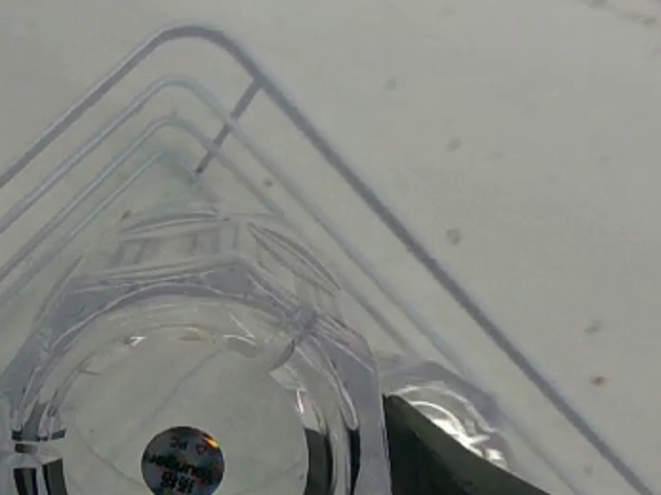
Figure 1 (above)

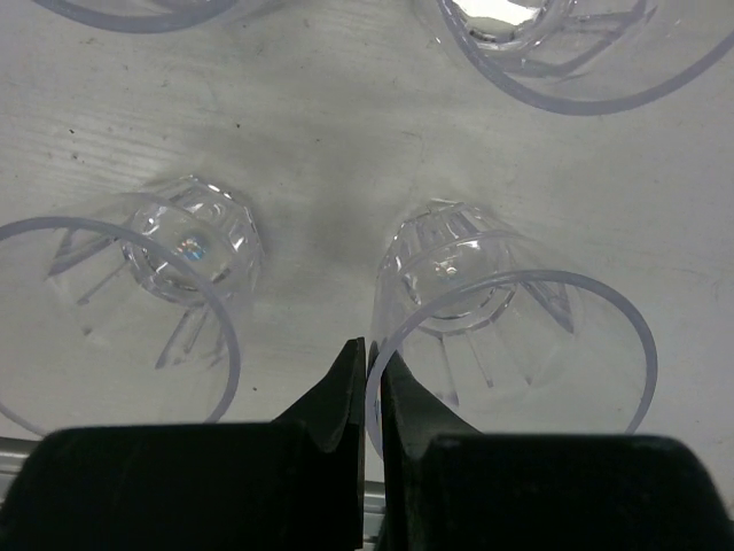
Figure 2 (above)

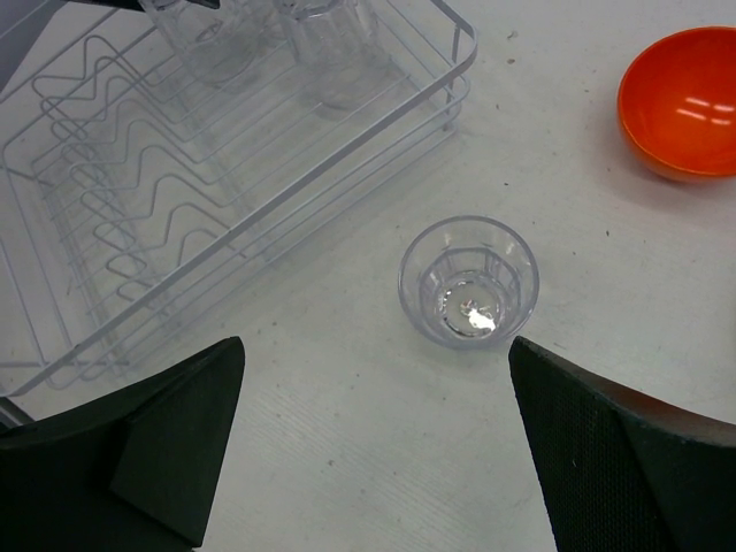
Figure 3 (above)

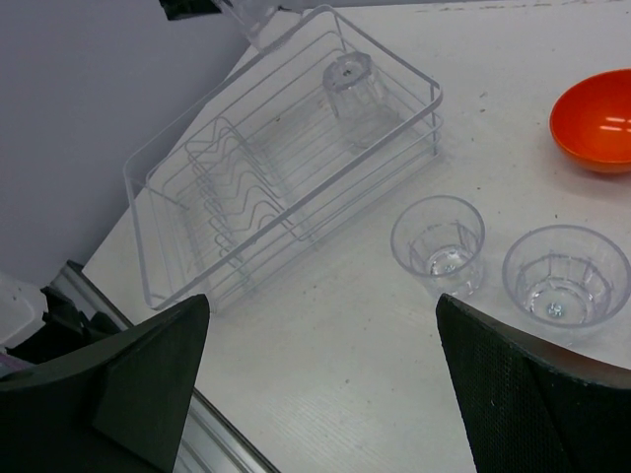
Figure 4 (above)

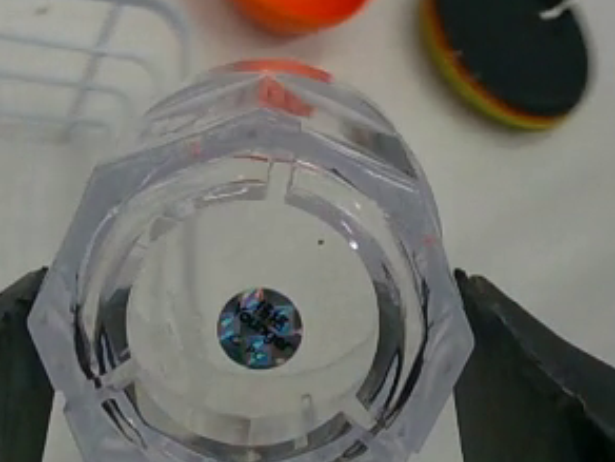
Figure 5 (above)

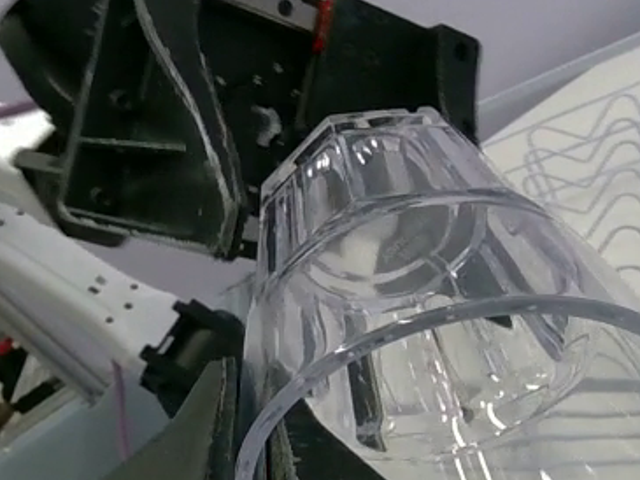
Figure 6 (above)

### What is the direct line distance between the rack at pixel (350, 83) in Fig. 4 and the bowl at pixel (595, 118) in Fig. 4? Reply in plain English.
As the crow flies, the rack at pixel (350, 83) in Fig. 4 to the bowl at pixel (595, 118) in Fig. 4 is 26.2 cm.

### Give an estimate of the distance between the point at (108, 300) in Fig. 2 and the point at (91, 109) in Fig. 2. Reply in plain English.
From the point at (108, 300) in Fig. 2 to the point at (91, 109) in Fig. 2 it is 8.7 cm.

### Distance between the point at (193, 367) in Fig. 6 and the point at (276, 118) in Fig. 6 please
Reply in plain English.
The Euclidean distance from the point at (193, 367) in Fig. 6 to the point at (276, 118) in Fig. 6 measures 31.3 cm.

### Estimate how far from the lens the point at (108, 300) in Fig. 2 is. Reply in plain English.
From where the picture was taken, the point at (108, 300) in Fig. 2 is about 21.7 cm away.

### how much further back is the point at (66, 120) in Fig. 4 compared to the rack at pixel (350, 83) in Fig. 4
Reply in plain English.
The point at (66, 120) in Fig. 4 is farther from the camera than the rack at pixel (350, 83) in Fig. 4 by 21.8 cm.

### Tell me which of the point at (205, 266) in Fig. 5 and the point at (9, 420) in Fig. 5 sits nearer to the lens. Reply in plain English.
The nearer to the camera, of the point at (205, 266) in Fig. 5 and the point at (9, 420) in Fig. 5, is the point at (9, 420) in Fig. 5.

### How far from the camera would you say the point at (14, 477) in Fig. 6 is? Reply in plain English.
The point at (14, 477) in Fig. 6 has a depth from the camera of 85.2 cm.

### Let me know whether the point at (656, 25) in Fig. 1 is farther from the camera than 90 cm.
no

